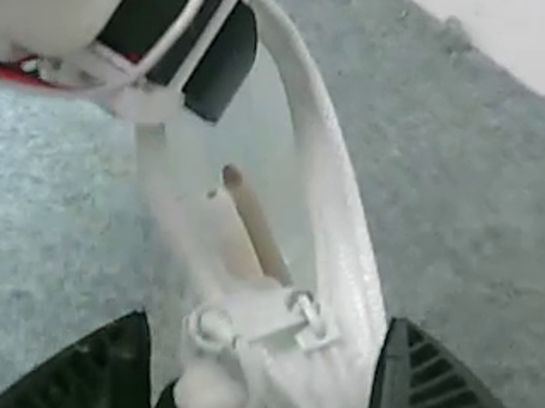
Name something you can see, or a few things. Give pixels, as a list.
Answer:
- pencil [253,233]

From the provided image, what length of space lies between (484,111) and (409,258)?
0.174 meters

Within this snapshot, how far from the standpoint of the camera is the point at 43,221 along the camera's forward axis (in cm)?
42.2

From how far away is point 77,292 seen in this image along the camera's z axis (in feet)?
1.290

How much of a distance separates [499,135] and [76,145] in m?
0.297

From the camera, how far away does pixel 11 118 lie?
478 millimetres

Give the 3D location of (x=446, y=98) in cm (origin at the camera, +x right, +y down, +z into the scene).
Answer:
(12.9, -7.9, 58.0)

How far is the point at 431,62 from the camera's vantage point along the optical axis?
61.2cm

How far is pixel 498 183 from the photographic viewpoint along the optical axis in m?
0.521

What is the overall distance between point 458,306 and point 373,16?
30.0 centimetres

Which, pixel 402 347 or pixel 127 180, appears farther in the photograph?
pixel 127 180

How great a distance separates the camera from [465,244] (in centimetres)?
47.4

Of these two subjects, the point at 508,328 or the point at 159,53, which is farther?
the point at 508,328

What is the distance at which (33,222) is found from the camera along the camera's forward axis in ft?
1.380

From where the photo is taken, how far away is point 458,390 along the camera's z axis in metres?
0.110

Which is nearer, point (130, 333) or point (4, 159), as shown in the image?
point (130, 333)

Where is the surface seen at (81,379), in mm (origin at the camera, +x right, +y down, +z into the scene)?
(-28, 26, 113)

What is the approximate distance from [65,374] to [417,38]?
0.566m
